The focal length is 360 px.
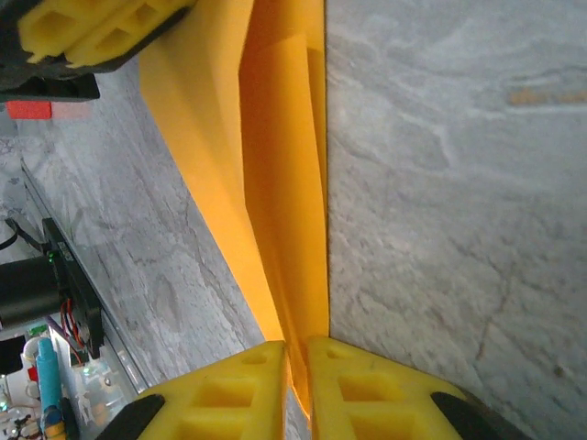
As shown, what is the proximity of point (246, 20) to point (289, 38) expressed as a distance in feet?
0.046

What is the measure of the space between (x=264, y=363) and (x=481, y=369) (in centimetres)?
4.3

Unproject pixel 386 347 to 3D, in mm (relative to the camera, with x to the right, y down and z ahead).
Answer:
(20, 28, 80)

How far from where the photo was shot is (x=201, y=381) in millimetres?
71

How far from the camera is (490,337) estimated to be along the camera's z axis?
0.203 feet

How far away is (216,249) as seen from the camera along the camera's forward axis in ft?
0.428

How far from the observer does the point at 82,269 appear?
344mm

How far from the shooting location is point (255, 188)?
98mm

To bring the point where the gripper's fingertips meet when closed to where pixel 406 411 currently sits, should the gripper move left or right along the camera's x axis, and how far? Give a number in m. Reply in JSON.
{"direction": "right", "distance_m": 0.018}

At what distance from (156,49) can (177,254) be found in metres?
0.083

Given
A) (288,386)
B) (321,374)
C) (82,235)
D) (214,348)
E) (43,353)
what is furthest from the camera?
(43,353)

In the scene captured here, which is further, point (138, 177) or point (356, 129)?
point (138, 177)

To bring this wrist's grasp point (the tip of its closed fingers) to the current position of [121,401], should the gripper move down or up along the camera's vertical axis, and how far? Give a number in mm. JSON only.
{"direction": "down", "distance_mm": 126}

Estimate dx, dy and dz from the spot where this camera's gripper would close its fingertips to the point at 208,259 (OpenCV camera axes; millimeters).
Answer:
(-34, -20, 43)

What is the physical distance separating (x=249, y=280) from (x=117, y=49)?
0.081 m

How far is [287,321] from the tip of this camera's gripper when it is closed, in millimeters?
10

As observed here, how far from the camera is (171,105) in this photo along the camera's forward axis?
0.436ft

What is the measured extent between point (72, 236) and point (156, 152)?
252 millimetres

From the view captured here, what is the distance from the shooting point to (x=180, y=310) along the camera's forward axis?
0.555ft

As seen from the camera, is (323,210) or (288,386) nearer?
(323,210)

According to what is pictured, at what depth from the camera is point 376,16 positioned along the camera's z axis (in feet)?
0.219

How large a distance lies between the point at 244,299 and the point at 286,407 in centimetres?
3.7

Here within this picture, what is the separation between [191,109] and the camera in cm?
12.2

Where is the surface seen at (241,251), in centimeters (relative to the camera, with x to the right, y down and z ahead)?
(-1.7, 1.0, 11.6)

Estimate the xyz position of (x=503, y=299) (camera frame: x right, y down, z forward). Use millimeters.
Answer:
(35, 13, 59)

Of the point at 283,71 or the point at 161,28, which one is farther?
the point at 161,28

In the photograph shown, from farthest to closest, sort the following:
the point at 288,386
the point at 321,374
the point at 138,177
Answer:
the point at 138,177 → the point at 288,386 → the point at 321,374
